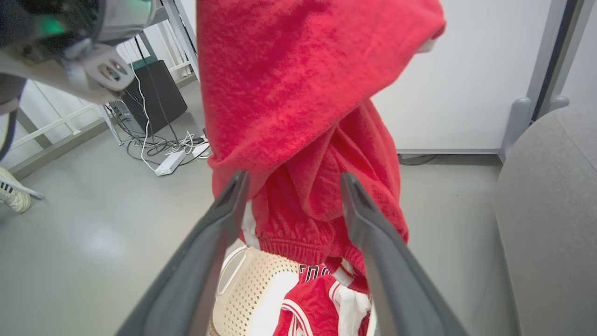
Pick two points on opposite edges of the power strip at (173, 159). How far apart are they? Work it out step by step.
Actual span ≈ 20.2 cm
Edge pixels: (159, 175), (182, 150)
Apparent span = √((182 - 159)² + (175 - 150)²) = 34 px
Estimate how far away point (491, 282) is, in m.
0.471
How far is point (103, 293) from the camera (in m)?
0.692
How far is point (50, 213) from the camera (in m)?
1.210
